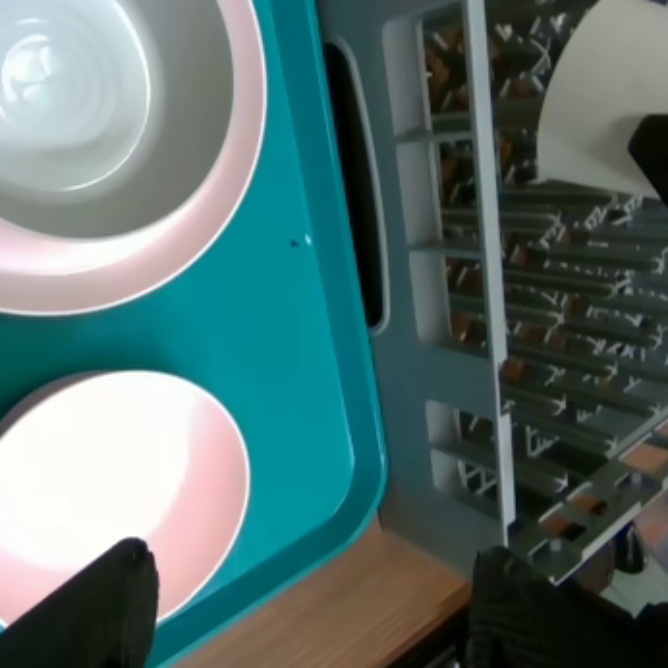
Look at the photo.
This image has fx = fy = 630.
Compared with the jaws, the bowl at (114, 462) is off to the left.
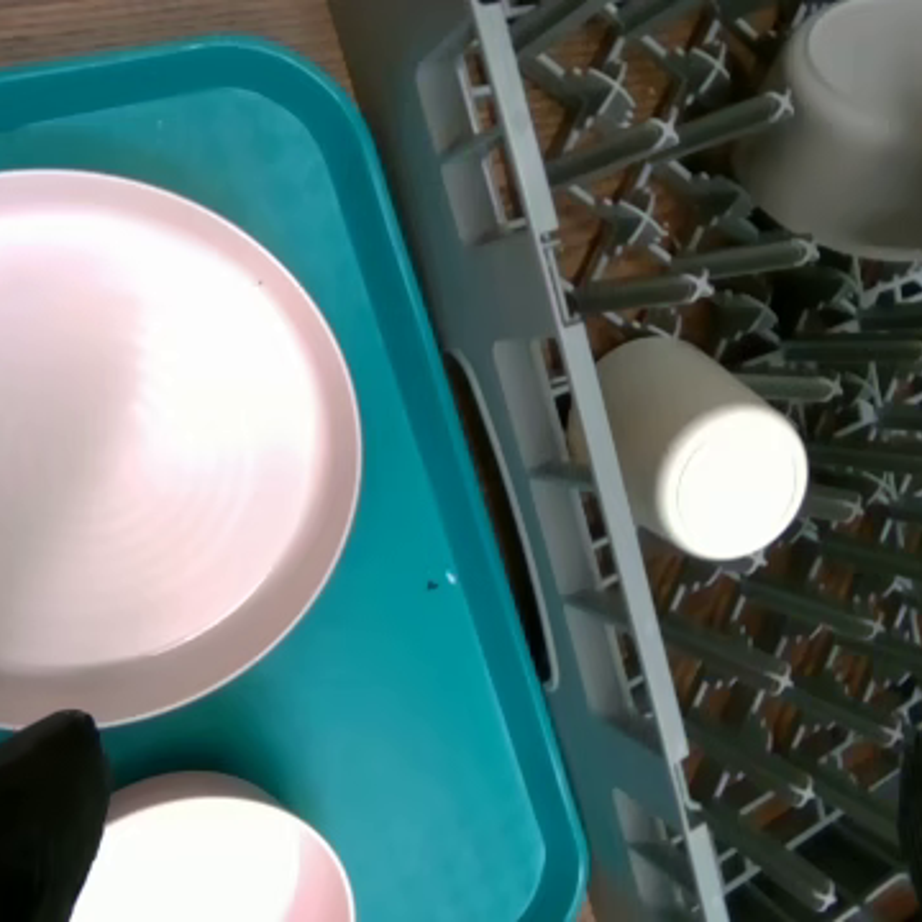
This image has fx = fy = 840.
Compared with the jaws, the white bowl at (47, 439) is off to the left.
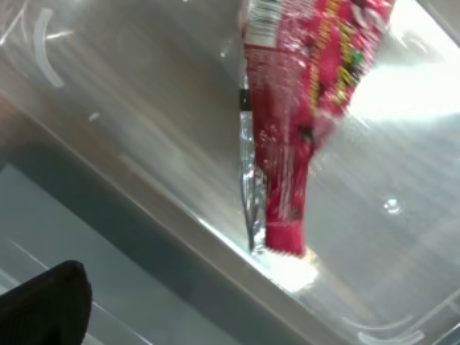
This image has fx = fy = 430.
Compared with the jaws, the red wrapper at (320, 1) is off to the right.
